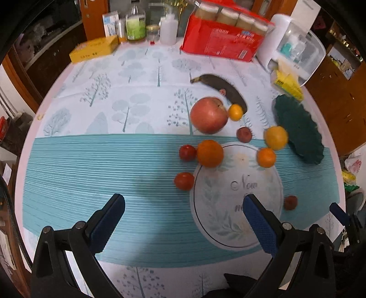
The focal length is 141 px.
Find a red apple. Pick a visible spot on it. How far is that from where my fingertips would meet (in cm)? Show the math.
Where the fingertips would meet: pixel (181, 192), depth: about 13.1 cm
Red apple: pixel (209, 115), depth: about 21.8 cm
Forward = object depth - fingertip depth = 21.8 - 13.1 = 8.7 cm
Right of the fingertips: about 4.3 cm
Down from the fingertips: about -9.9 cm
Total distance = sqrt(forward^2 + right^2 + down^2) = sqrt(8.7^2 + 4.3^2 + (-9.9)^2) = 13.9 cm
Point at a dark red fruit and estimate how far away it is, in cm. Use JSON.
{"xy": [290, 202], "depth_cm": 20.8}
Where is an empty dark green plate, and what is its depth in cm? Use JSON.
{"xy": [299, 128], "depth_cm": 31.4}
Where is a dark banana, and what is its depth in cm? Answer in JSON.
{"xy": [223, 90], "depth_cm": 29.6}
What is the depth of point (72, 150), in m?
0.215
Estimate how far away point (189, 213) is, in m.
0.205
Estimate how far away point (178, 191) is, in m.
0.216
